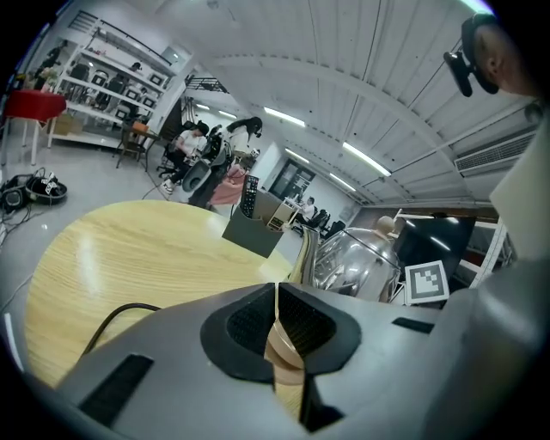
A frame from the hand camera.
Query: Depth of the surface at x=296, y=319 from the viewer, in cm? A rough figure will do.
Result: 7 cm, roughly.
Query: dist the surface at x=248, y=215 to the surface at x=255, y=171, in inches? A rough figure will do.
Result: I get 190 in.
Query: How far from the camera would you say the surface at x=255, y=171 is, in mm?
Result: I'd say 4810 mm.
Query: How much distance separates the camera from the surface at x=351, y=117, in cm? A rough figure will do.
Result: The camera is 192 cm from the surface at x=351, y=117.
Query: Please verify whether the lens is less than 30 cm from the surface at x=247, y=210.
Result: No.
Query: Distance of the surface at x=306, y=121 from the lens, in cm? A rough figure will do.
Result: Maybe 308 cm.
